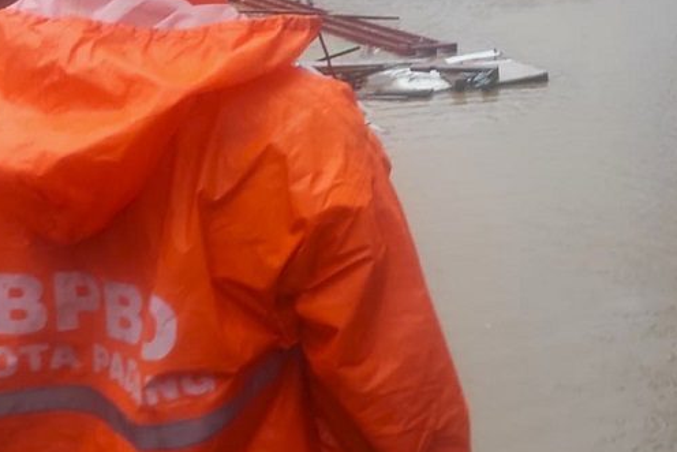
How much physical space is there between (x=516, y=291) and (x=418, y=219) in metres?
1.06

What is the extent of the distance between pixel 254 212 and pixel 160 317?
140 millimetres

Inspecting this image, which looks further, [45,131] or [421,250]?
[421,250]

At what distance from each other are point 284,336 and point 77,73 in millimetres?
314

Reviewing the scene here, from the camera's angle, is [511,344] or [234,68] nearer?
[234,68]

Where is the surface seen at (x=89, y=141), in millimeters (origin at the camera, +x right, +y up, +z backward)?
(-216, 74, -967)

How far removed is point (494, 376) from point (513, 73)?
490 centimetres

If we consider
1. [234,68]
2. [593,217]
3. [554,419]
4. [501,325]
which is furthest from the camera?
[593,217]

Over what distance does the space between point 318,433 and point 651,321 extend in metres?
3.50

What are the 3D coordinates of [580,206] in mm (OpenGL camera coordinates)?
(1232, 100, -5736)

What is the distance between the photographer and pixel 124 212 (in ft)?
3.51

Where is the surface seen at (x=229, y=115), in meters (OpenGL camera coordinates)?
(-0.10, 0.10, -1.02)

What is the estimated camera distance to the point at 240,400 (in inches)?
43.0

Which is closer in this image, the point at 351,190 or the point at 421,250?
the point at 351,190

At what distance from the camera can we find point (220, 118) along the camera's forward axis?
3.34 ft

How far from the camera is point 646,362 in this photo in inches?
162

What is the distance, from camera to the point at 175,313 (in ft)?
3.42

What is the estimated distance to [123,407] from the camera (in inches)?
43.5

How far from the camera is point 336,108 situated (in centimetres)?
104

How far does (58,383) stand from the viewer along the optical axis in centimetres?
116

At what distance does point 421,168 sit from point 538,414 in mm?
2987

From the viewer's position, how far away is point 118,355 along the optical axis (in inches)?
44.0

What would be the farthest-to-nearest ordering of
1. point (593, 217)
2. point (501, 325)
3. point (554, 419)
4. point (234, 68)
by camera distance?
point (593, 217)
point (501, 325)
point (554, 419)
point (234, 68)
